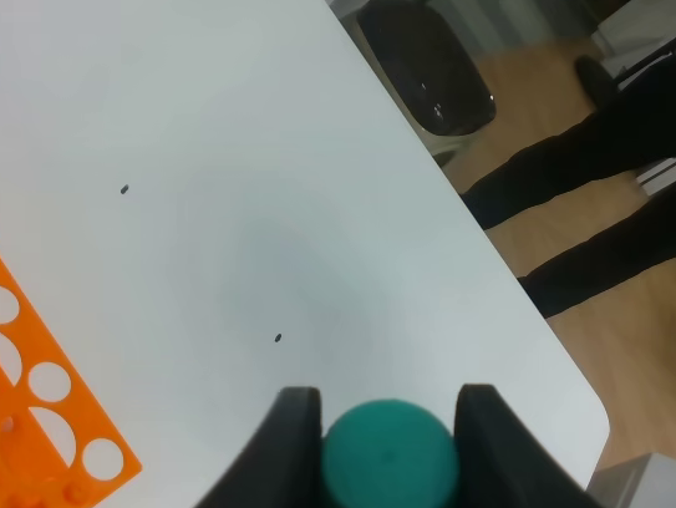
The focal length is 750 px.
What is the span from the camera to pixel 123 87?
457mm

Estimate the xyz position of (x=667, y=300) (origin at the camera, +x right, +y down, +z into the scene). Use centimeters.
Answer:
(125.8, 17.8, 285.6)

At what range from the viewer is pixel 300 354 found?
44.7cm

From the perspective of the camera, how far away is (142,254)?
1.345 feet

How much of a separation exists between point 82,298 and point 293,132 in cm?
21.4

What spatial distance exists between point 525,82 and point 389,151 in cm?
253.5

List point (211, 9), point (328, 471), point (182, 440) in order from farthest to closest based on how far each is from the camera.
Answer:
1. point (211, 9)
2. point (182, 440)
3. point (328, 471)

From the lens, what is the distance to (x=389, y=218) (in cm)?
56.1

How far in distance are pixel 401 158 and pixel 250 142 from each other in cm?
15.0

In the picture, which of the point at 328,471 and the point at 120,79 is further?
the point at 120,79

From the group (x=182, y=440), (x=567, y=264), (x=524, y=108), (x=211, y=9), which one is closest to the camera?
(x=182, y=440)

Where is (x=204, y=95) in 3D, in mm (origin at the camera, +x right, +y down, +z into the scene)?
(-87, -103, 497)

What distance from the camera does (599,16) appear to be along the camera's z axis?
4042mm

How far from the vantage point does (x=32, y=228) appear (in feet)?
1.24

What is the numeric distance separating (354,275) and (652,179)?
3069 millimetres

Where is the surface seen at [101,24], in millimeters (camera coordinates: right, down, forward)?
(-143, -140, 469)

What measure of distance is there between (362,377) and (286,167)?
0.498 ft

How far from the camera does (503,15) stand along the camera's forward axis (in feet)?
10.31

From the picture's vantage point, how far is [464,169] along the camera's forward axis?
2282 mm

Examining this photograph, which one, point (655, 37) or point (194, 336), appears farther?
point (655, 37)

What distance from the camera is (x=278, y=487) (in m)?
0.09

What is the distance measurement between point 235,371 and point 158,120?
0.16 metres
